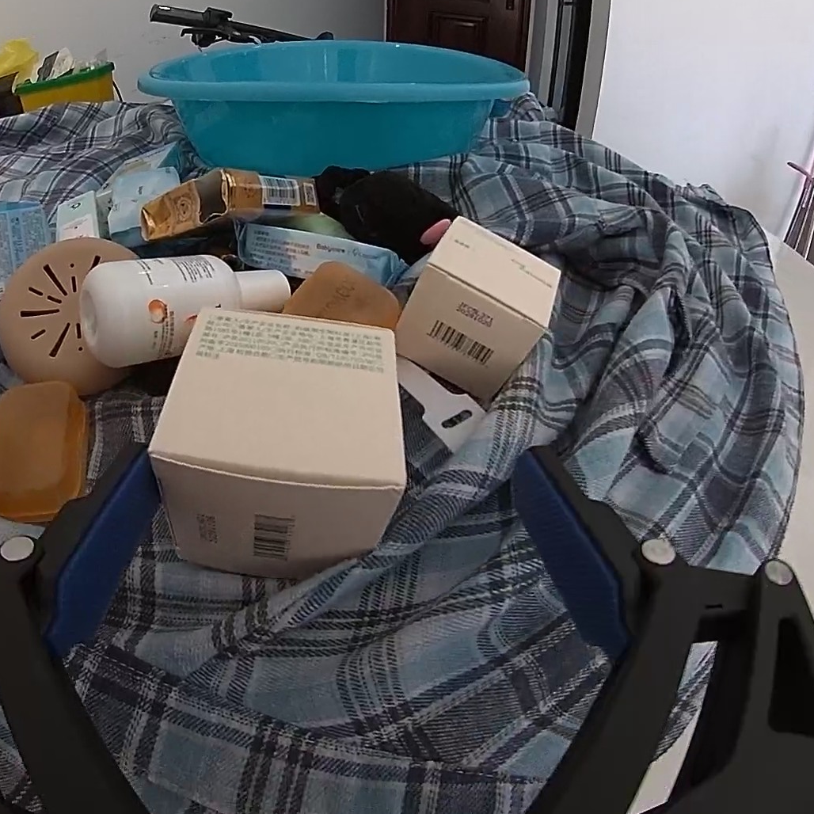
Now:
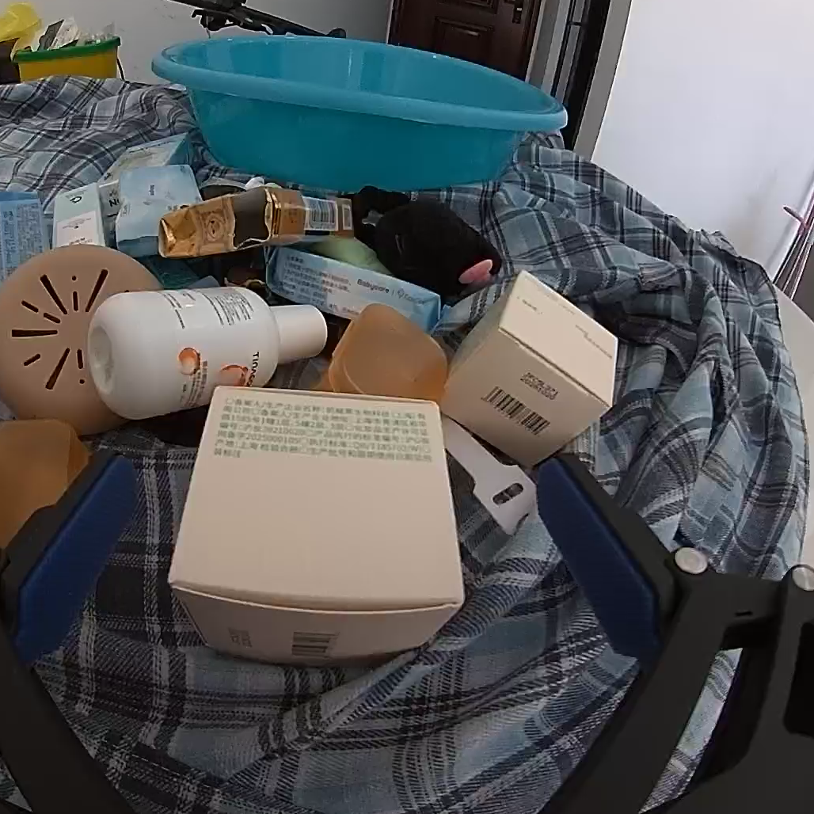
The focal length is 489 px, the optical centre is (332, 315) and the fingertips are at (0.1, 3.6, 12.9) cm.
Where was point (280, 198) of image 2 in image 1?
[235, 177]
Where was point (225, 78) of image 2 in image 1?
[205, 87]
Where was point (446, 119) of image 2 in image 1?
[405, 98]
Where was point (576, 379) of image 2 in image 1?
[508, 305]
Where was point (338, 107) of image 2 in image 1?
[306, 99]
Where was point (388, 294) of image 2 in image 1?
[343, 254]
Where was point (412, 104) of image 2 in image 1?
[377, 88]
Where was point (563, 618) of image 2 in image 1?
[507, 534]
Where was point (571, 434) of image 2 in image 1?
[516, 360]
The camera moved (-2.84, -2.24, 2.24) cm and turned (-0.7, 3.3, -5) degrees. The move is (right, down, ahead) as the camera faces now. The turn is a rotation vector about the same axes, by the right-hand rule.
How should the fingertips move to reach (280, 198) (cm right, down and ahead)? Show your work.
Match in image 1: (235, 177)
Lens distortion: small
Without the rotation = (235, 177) rotated by (0.7, -3.3, 5) degrees = (218, 159)
Shift in x = 218 − 280 = -62 px
Pixels from centre = 218 − 332 = -114 px
Depth = (focal length × move right − pixels from centre × move ahead) ÷ shift = (489 × (-2.84) − (-114) × 2.24) ÷ (-62) = (-1388.76 − (-255.36)) ÷ (-62) = -1133.4 ÷ (-62) = 18.3 cm
Right of the camera = (x − centre x) × depth ÷ focal length = (280 − 332) × 18.3 ÷ 489 = -1.9 cm
Down from the camera = (y − centre y) × depth ÷ focal length = (198 − 315) × 18.3 ÷ 489 = -4.4 cm
Offset = (right, down, depth) − fingertips = (-1.9, -4.4, 18.3) − (0.1, 3.6, 12.9) = (-2.0, -8.0, 5.4) cm
Between the fingers? no
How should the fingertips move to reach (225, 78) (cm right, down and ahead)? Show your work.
Match in image 1: (205, 87)
Lens distortion: too large to triangulate
Depth ≈ 25.6 cm
Right of the camera ≈ -6.2 cm
Down from the camera ≈ -13.8 cm
Offset = (right, down, depth) − fingertips = (-6.2, -13.8, 25.6) − (0.1, 3.6, 12.9) = (-6.3, -17.4, 12.7) cm
Between the fingers? no
